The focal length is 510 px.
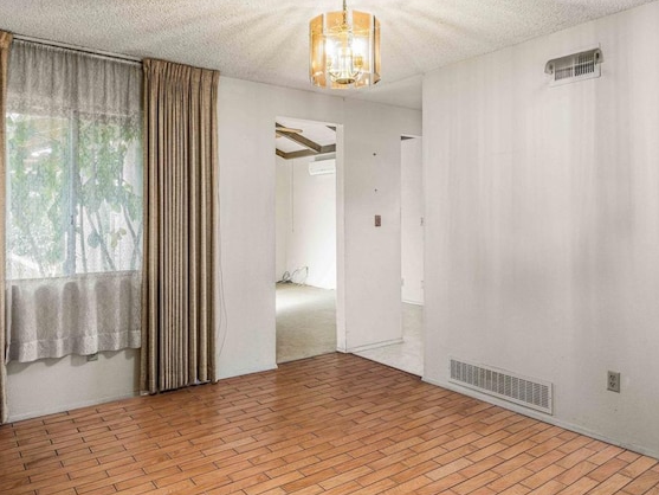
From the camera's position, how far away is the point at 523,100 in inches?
140

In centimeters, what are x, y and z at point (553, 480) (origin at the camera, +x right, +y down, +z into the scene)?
(115, 119, 263)

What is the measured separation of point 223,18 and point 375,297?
10.6 feet

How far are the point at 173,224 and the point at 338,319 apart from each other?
208cm

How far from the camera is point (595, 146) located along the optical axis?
3153 mm

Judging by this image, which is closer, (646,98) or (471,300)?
(646,98)

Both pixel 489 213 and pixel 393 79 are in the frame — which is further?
pixel 393 79

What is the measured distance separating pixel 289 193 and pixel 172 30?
24.7ft

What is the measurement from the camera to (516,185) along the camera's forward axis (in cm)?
359

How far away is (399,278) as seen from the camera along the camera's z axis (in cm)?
559

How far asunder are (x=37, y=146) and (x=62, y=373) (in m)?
1.60

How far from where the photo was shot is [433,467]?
2755 mm

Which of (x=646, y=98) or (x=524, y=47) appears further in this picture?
(x=524, y=47)

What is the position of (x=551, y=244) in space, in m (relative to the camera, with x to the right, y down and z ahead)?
(1.47, -0.02, 3.38)

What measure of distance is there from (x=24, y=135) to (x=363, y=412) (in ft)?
9.78

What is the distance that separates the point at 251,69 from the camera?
13.3 ft

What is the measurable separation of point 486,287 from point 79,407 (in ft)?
10.2

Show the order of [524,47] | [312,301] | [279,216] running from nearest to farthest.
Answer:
[524,47] → [312,301] → [279,216]

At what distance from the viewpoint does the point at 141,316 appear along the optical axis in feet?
12.5

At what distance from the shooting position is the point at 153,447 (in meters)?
2.98

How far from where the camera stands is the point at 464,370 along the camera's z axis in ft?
13.0

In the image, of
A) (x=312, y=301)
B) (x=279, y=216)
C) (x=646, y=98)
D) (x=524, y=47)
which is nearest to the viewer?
(x=646, y=98)

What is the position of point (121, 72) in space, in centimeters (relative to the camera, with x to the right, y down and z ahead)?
(-156, -130, 374)
